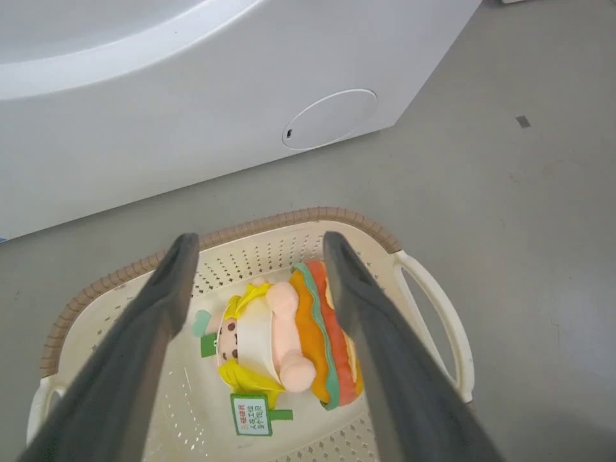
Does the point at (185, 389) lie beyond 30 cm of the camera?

Yes.

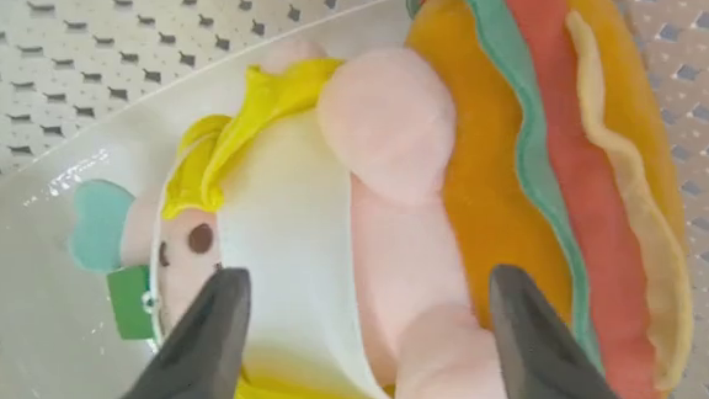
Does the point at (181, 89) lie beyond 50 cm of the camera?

No.

